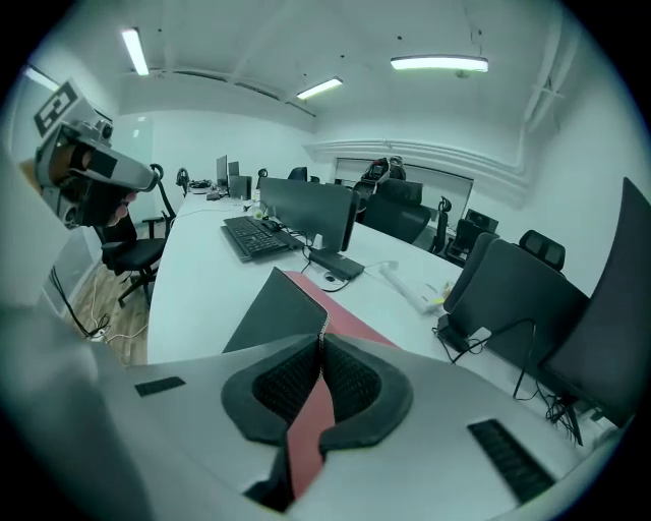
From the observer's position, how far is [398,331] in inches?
12.30

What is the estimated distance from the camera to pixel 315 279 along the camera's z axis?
447 mm

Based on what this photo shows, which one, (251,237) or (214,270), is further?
(251,237)

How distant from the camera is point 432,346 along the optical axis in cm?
27.4

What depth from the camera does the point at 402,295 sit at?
0.433 meters

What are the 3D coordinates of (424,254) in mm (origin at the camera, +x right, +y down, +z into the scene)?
(582, -14, 794)

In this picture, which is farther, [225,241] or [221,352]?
[225,241]

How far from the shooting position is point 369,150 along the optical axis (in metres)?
3.159

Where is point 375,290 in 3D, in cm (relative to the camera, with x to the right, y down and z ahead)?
(15.5, 9.9, 44.0)

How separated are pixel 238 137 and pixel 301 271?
428.4cm

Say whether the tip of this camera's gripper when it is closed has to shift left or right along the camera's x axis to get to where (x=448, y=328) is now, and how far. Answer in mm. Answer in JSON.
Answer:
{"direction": "right", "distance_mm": 279}

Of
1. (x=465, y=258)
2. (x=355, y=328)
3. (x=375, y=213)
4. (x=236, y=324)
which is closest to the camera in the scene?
(x=236, y=324)

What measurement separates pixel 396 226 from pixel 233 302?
1.089m

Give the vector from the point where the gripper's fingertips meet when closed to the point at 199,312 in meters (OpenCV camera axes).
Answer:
(-0.258, 0.066, 0.159)

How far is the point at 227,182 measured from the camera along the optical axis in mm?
1349

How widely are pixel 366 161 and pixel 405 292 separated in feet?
13.875

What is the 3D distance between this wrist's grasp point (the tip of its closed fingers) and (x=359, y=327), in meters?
0.245

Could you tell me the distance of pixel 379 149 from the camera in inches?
114.58

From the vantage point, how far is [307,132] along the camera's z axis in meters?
3.986

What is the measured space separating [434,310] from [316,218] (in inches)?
20.90

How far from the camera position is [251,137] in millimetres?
3079

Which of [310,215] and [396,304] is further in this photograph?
[310,215]

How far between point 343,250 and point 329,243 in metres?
0.063

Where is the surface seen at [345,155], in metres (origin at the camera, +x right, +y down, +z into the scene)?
(0.608, -2.889, 3.858)

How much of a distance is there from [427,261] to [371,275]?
1.402 feet

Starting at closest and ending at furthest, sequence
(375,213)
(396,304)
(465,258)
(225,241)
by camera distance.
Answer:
(396,304), (225,241), (375,213), (465,258)

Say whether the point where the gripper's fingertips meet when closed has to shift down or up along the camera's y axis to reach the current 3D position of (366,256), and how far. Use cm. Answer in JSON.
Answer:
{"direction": "up", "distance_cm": 5.5}
